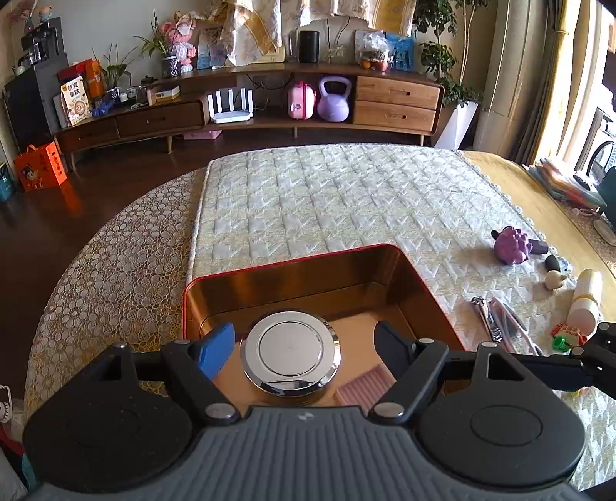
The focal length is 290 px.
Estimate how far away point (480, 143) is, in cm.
156.9
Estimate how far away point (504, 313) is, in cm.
24.6
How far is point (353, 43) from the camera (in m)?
1.403
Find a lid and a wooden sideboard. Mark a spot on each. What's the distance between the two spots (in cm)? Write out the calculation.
Lid: pixel (289, 353), depth ~ 20.2 cm
Wooden sideboard: pixel (394, 101), depth ~ 137.8 cm
Offset across the image ~ 105.8 cm
Depth offset = 137.8 - 20.2 = 117.6 cm
Straight-line distance = sqrt(offset across the image**2 + depth offset**2) = sqrt(105.8**2 + 117.6**2) = 158.2 cm
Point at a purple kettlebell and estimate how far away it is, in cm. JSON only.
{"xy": [332, 108], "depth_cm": 142.1}
